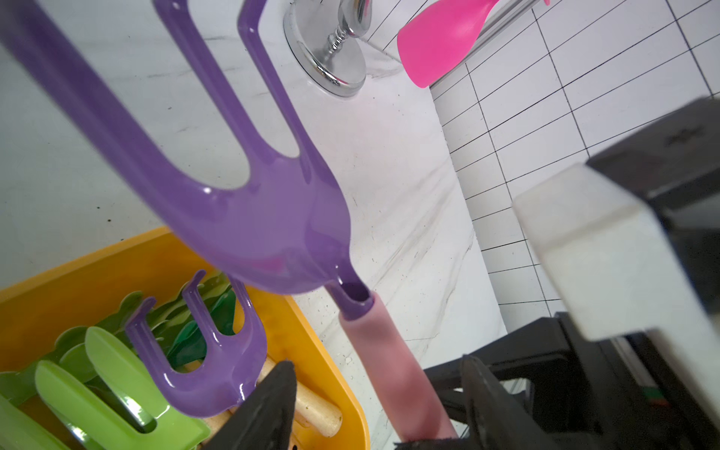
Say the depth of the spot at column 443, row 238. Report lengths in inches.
21.4 inches.
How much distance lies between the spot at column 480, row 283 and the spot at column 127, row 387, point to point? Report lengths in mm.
626 millimeters.
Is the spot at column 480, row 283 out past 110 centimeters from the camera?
No.
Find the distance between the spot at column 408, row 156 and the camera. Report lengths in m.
0.530 meters.
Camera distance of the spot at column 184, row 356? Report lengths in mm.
162 millimeters.
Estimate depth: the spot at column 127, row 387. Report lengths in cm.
13.4 centimeters.
